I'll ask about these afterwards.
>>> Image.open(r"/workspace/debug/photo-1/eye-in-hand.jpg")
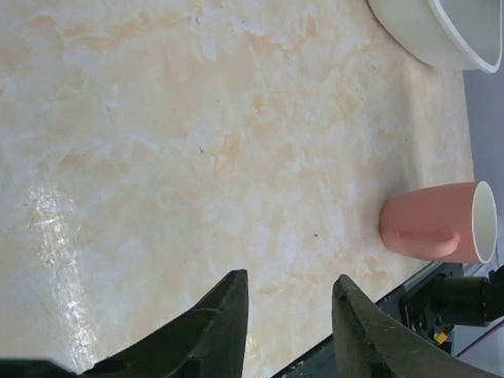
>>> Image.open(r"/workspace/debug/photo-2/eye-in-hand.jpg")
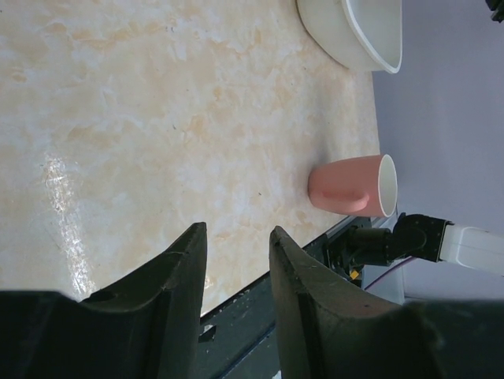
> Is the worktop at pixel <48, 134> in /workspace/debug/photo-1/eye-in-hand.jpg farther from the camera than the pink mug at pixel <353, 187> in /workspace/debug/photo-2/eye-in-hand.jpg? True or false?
false
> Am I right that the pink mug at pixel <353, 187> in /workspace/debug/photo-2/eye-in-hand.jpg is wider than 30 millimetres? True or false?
true
